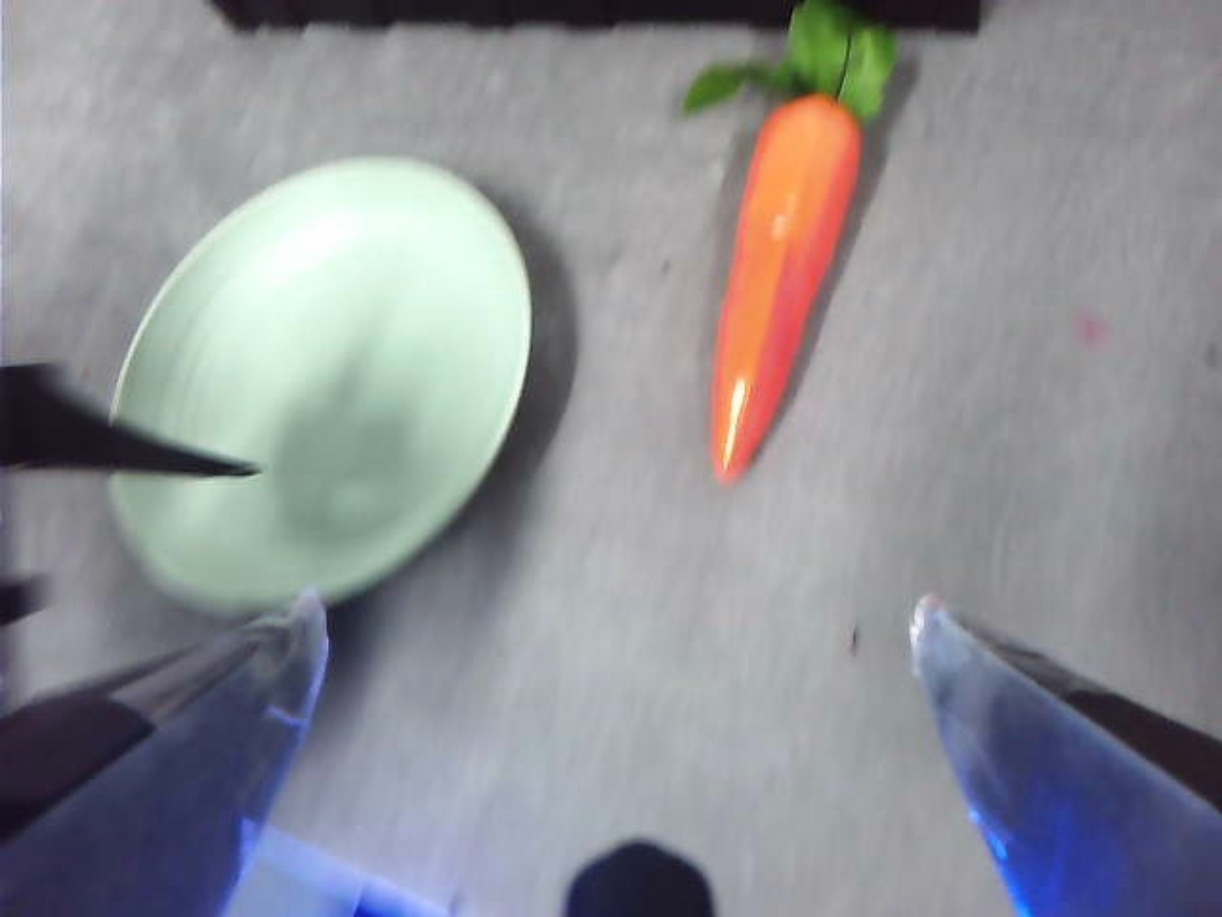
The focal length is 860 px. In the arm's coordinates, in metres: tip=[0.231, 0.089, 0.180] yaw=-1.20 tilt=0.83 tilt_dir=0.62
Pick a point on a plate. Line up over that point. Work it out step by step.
Plate: at (325, 362)
Going straight down, the gripper lands at: (754, 740)
Gap right in the picture ≈ -0.184 m
Gap up in the picture ≈ 0.167 m
Picture right, in the arm's axes = (cos(yaw), sin(yaw)) = (cos(-1.20), sin(-1.20)) = (0.362, -0.932)
Picture up, in the arm's axes = (-sin(yaw), cos(yaw)) = (0.932, 0.362)
Move = gap right × picture right + gap up × picture up = -0.184 × (0.362, -0.932) + 0.167 × (0.932, 0.362) = (0.089, 0.232) m
Goal = tip + move = (0.231, 0.089) + (0.089, 0.232) = (0.320, 0.321) m
Length of the move = √(0.089² + 0.232²) = 0.248 m
Lined up before the move (within 0.02 m)? 0.248 ≥ 0.02, so no
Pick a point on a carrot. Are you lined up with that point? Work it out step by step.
Carrot: at (779, 249)
Going straight down, the gripper lands at: (754, 740)
Gap right in the picture ≈ 0.023 m
Gap up in the picture ≈ 0.163 m
Picture right, in the arm's axes = (cos(yaw), sin(yaw)) = (cos(-1.20), sin(-1.20)) = (0.362, -0.932)
Picture up, in the arm's axes = (-sin(yaw), cos(yaw)) = (0.932, 0.362)
Move = gap right × picture right + gap up × picture up = 0.023 × (0.362, -0.932) + 0.163 × (0.932, 0.362) = (0.160, 0.038) m
Goal = tip + move = (0.231, 0.089) + (0.160, 0.038) = (0.391, 0.127) m
Length of the move = √(0.160² + 0.038²) = 0.164 m
Lined up (within 0.02 m)? 0.164 ≥ 0.02, so no
